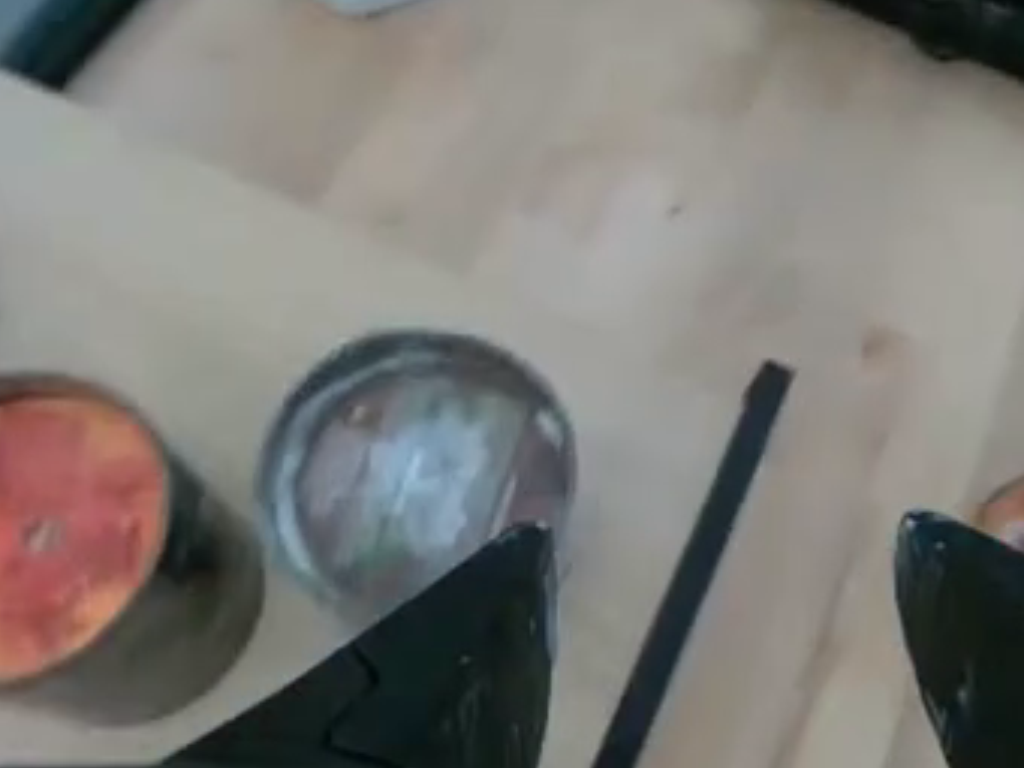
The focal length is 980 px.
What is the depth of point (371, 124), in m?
0.548
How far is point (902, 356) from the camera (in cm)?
52.9
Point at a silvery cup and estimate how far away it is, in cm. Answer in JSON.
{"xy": [414, 465], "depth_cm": 25.1}
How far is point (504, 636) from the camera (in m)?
0.081
